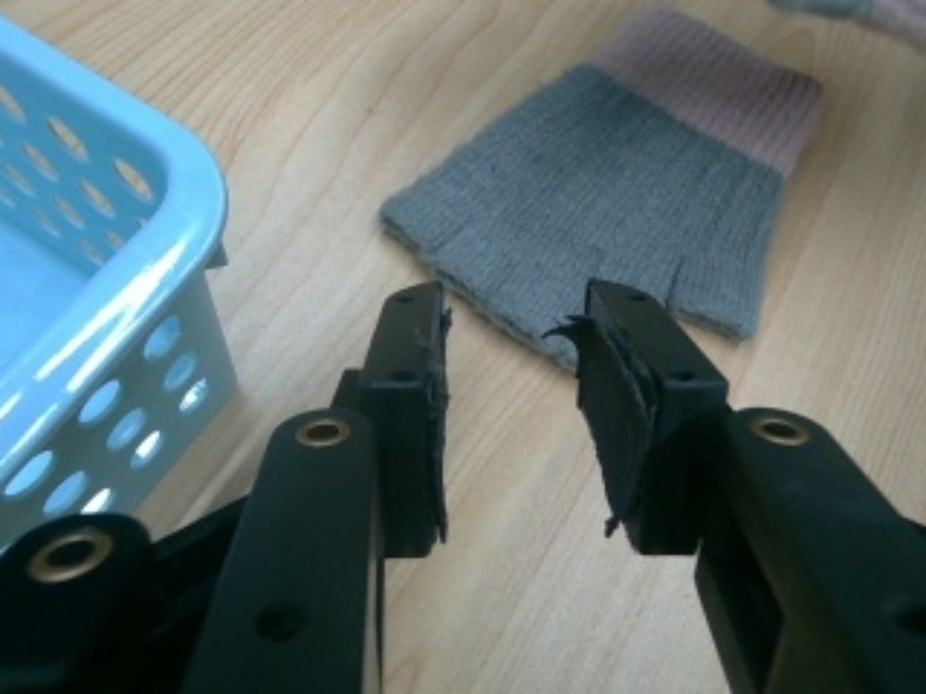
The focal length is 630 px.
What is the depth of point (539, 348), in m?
0.183
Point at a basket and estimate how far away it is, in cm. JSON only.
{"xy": [47, 368], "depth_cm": 7.9}
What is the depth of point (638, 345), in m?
0.087
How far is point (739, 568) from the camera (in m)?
0.072
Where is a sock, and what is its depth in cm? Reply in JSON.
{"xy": [614, 183], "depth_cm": 20.8}
